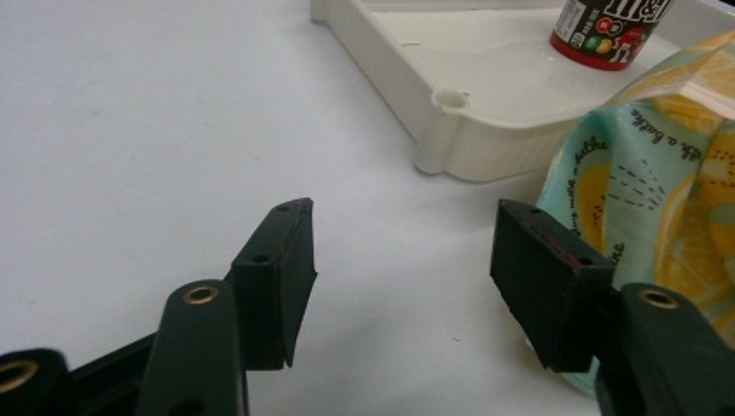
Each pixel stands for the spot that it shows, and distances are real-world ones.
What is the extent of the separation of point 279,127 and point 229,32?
0.10 metres

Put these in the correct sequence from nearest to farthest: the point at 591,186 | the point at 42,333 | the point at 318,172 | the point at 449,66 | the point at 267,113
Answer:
the point at 42,333, the point at 591,186, the point at 318,172, the point at 267,113, the point at 449,66

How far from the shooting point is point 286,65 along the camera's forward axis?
0.23 meters

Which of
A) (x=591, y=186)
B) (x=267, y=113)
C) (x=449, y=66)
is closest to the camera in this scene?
(x=591, y=186)

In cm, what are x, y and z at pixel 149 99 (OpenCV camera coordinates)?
(-11.0, -5.5, 19.0)

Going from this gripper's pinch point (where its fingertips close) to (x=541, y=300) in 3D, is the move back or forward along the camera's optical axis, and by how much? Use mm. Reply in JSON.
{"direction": "back", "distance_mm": 35}

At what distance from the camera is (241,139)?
180mm

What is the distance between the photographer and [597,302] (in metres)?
0.07

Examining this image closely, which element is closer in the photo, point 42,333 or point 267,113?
point 42,333

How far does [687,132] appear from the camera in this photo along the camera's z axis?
0.389ft

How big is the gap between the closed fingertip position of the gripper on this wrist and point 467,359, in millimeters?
50

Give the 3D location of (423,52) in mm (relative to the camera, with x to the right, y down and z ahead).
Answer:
(39, -108, 260)

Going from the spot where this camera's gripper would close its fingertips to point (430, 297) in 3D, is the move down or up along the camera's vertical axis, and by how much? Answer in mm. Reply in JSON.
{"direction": "down", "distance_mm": 25}

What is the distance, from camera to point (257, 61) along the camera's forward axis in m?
0.23

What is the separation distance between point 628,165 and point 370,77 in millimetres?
147

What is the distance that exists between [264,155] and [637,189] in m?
0.14

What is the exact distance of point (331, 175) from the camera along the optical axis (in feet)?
0.56

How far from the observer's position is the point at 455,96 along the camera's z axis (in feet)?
0.52

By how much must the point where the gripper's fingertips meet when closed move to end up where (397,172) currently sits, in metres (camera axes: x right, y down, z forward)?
(0.005, -0.024, 0.065)

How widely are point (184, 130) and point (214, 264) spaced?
7.8 centimetres

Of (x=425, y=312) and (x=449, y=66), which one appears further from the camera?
(x=449, y=66)

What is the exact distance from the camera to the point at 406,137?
0.20 meters

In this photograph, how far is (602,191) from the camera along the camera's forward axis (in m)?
0.13

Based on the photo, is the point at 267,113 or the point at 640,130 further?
the point at 267,113

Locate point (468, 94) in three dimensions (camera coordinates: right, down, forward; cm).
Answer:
(6.3, -7.0, 23.3)

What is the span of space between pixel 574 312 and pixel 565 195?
0.07 meters

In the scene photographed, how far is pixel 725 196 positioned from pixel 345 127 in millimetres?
150
